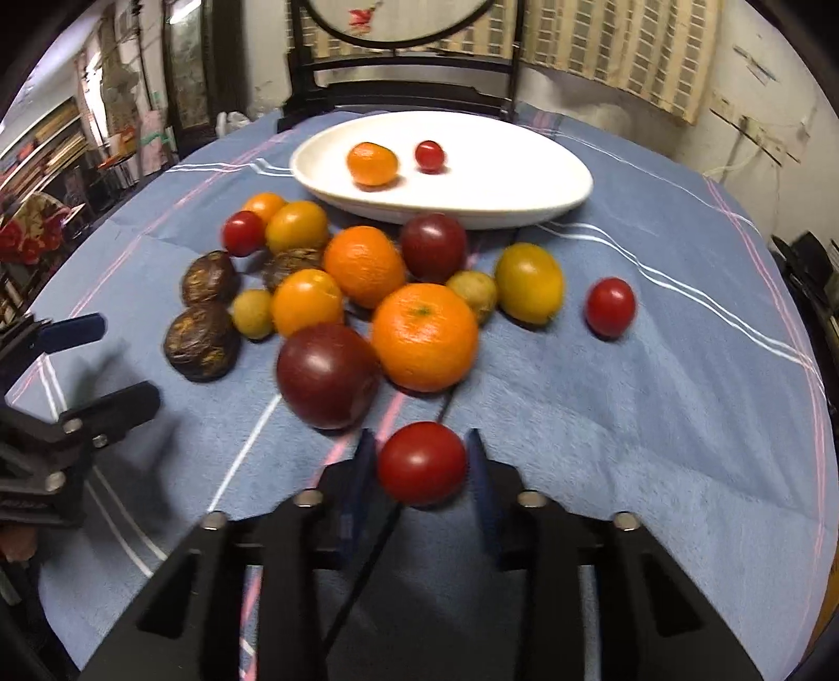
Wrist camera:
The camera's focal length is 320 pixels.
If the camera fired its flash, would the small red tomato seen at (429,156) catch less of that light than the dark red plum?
yes
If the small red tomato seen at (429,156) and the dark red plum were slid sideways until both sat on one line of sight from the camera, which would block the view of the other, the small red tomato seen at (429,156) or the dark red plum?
the dark red plum
